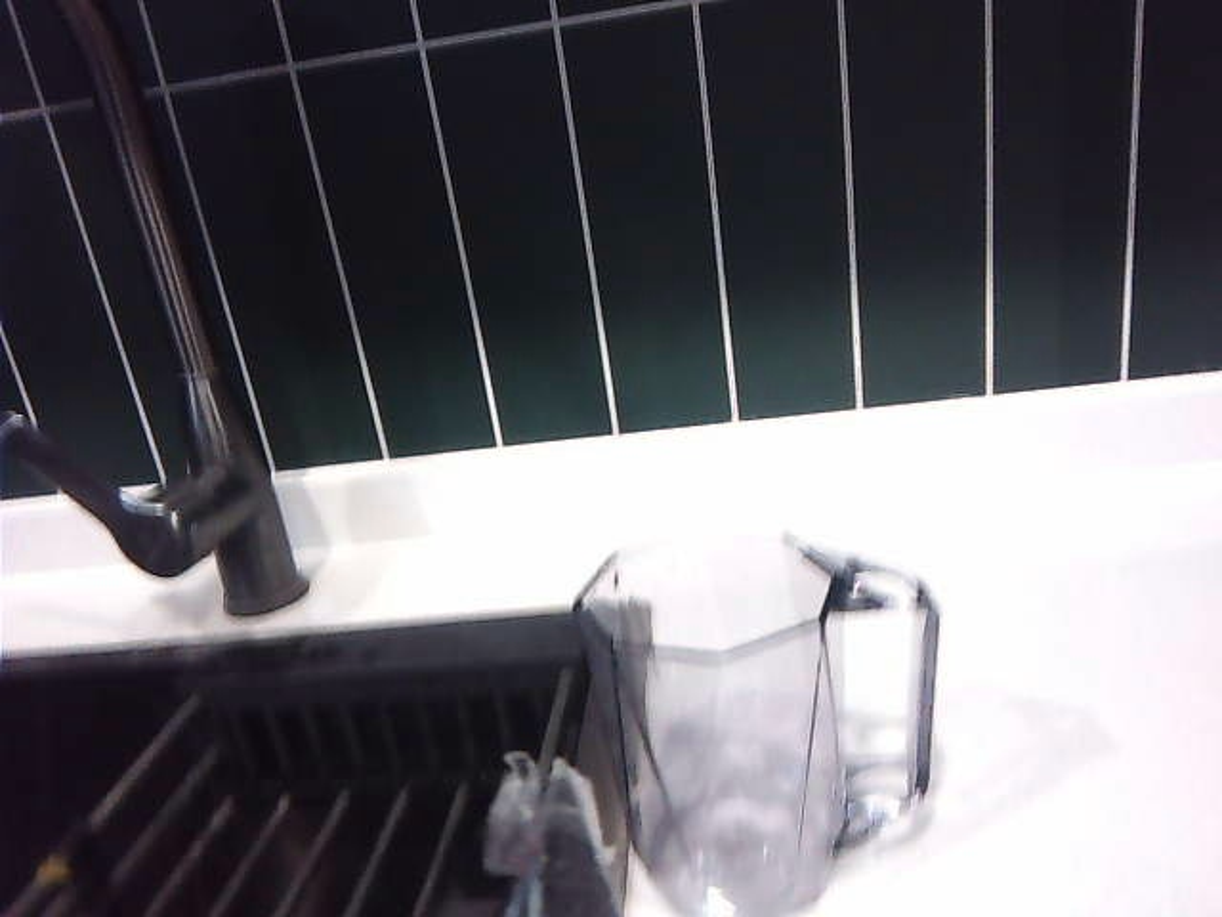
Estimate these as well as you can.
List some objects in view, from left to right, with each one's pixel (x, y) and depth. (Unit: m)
1. black faucet: [226, 505], 0.475 m
2. clear glass pitcher: [716, 665], 0.237 m

